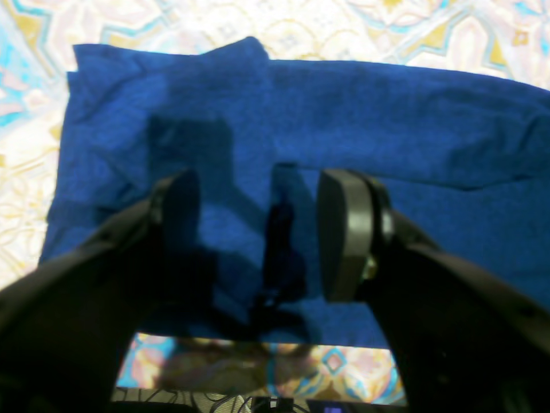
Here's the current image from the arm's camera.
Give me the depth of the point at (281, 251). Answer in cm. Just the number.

19.0

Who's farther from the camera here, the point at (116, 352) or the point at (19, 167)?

point at (19, 167)

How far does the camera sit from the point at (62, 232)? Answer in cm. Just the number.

16.9

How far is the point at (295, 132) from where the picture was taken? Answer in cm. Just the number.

19.1

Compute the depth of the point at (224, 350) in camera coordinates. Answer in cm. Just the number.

18.7

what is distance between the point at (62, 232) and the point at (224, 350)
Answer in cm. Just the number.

11.5

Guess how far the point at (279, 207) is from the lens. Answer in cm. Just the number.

19.0

